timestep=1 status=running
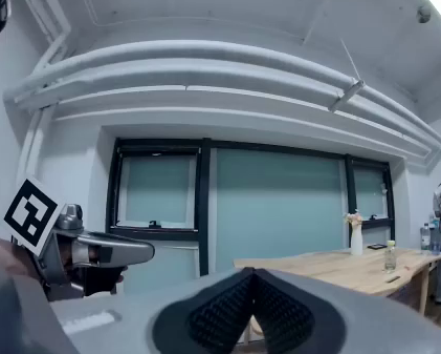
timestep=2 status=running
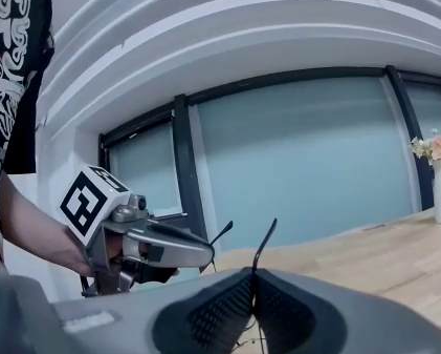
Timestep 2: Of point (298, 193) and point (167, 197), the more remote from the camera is point (167, 197).
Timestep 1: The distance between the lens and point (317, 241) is 5 feet.
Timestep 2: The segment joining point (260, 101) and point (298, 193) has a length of 2 feet.
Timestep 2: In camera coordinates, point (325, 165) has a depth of 3 feet.
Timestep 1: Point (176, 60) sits 3 feet from the camera.
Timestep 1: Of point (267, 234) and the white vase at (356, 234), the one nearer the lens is the white vase at (356, 234).
